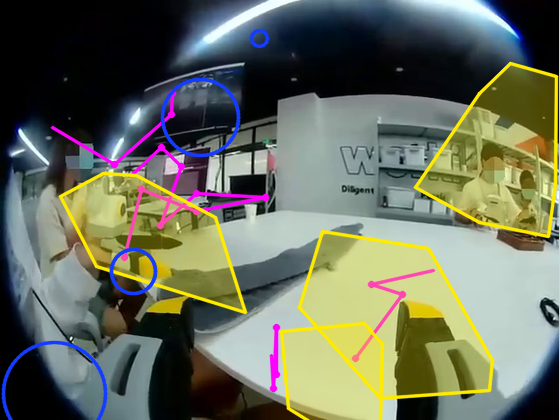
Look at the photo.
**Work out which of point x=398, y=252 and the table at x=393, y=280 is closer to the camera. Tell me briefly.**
The table at x=393, y=280, I think.

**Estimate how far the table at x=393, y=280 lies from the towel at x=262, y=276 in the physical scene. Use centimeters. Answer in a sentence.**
It's about 29.2 cm.

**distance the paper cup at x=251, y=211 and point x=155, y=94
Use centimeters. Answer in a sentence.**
I'd say 87.3 cm.

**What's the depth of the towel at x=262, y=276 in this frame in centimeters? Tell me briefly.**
37.6 cm.

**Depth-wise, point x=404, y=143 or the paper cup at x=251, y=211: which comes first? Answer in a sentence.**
That's the paper cup at x=251, y=211.

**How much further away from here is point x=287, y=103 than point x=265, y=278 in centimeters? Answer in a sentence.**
Depth difference is 252.3 cm.

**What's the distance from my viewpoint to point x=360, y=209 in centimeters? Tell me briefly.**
277.4 cm or so.

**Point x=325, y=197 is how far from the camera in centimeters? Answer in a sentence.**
Point x=325, y=197 sits about 300.1 cm away.

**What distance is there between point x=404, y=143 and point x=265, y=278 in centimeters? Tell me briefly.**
approx 287.9 cm

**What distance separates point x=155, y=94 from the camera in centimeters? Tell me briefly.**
59.2 cm.

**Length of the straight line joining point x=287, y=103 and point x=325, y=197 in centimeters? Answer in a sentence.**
I get 184.0 cm.

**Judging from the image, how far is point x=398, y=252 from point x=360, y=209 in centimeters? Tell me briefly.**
Somewhere around 239.0 cm.

